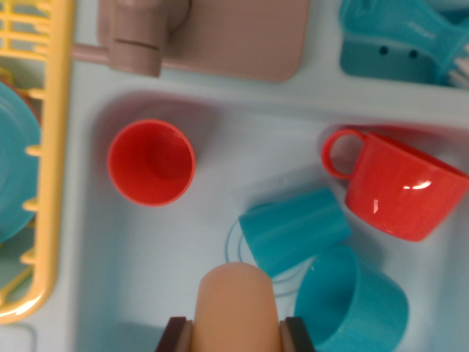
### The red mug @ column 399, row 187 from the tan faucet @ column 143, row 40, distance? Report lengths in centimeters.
14.1 cm

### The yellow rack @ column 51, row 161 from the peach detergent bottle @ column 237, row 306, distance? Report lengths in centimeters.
10.6 cm

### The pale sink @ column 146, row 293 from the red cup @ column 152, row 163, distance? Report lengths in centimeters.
8.0 cm

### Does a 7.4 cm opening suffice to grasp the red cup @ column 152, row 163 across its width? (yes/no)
yes

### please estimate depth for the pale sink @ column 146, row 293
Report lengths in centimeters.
27.3 cm

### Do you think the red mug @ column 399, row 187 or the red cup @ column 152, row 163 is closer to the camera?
the red mug

